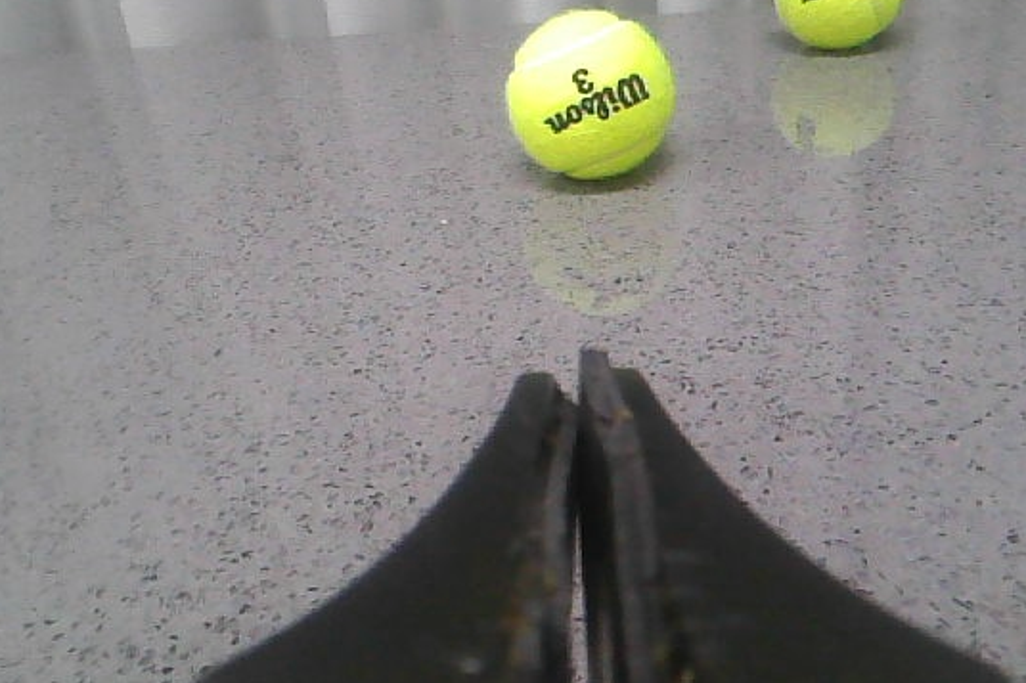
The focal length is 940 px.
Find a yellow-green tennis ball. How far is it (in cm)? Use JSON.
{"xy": [590, 90], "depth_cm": 34.6}
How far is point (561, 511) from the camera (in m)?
0.084
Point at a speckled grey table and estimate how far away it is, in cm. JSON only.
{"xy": [211, 379], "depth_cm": 27.1}
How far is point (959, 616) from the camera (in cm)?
18.1
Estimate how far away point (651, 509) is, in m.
0.080
